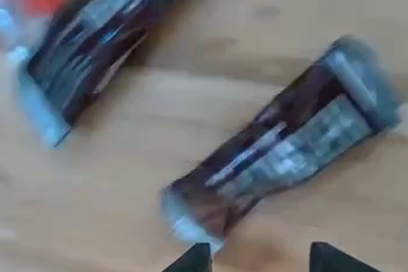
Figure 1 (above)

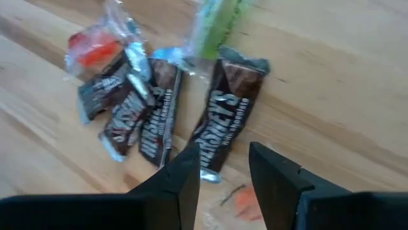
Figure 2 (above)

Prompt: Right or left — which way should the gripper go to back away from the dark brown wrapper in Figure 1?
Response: Left

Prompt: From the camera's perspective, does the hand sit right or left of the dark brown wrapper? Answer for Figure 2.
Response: Right

